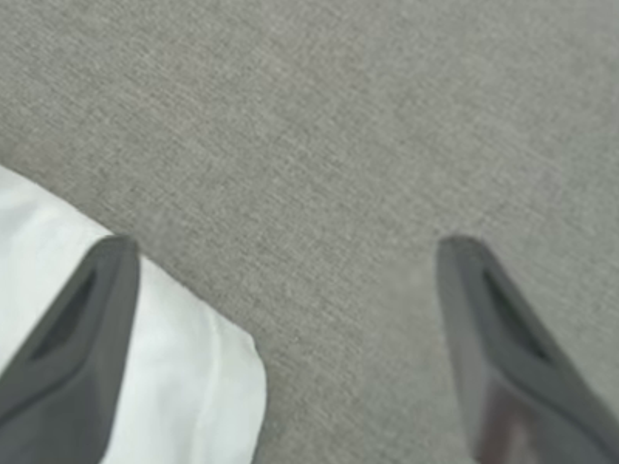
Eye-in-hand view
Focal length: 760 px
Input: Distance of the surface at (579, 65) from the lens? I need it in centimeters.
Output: 30.2 cm
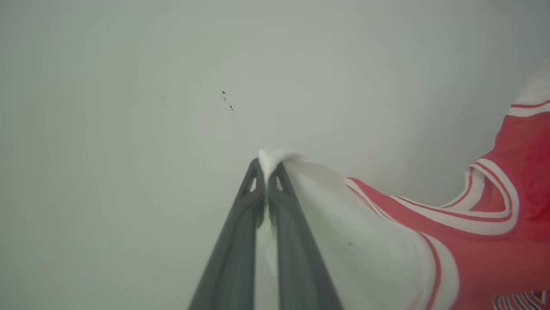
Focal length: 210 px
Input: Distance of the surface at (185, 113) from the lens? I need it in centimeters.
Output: 40.7 cm
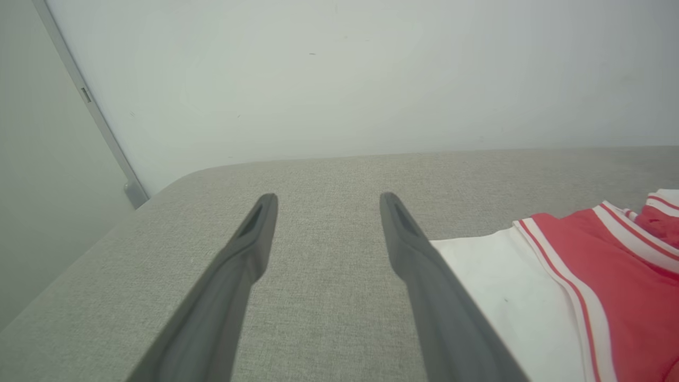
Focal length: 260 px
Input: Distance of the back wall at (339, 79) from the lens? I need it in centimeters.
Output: 57.9 cm
